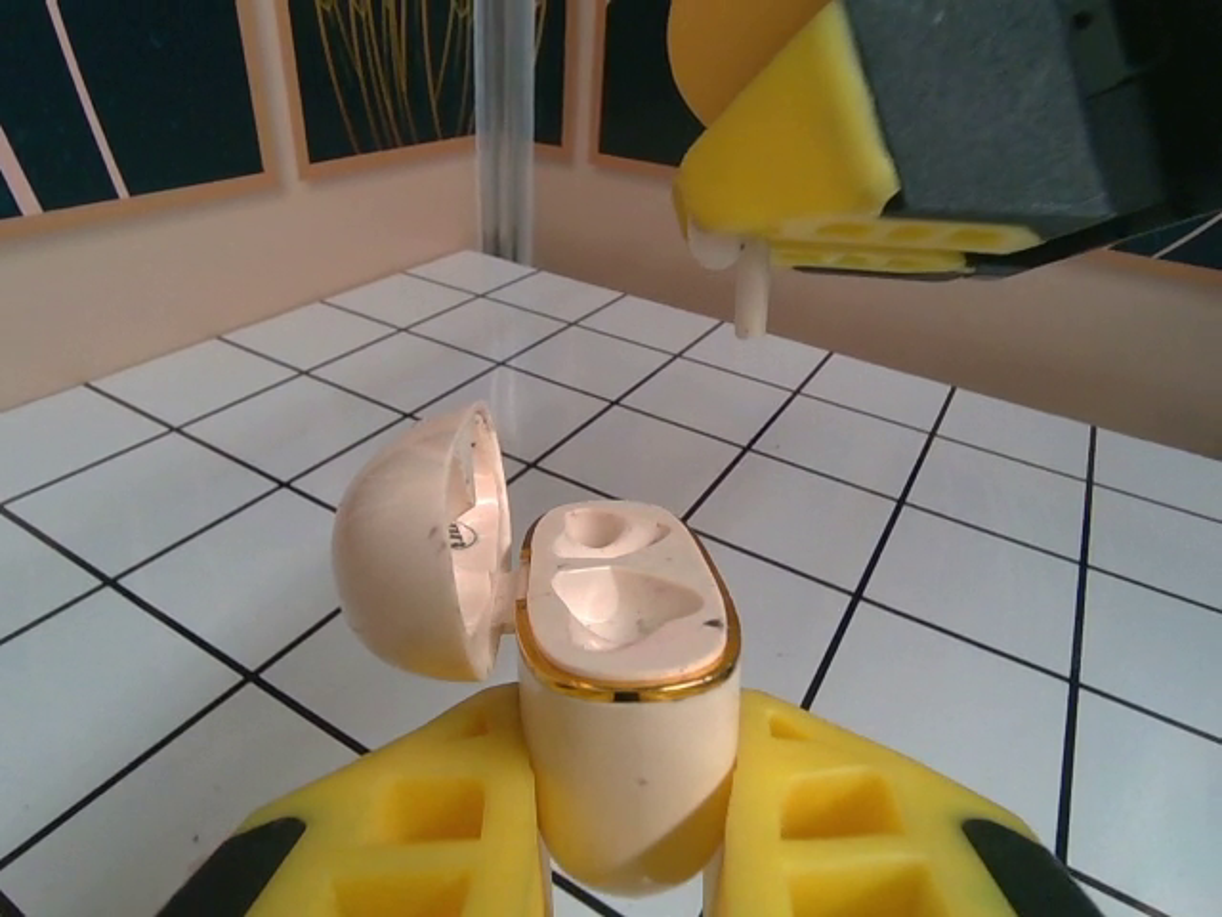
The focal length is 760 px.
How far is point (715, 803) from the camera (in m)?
0.07
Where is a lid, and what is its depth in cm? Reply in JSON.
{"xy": [422, 535], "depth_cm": 7.1}
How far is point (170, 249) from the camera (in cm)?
52.8
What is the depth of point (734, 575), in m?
0.39
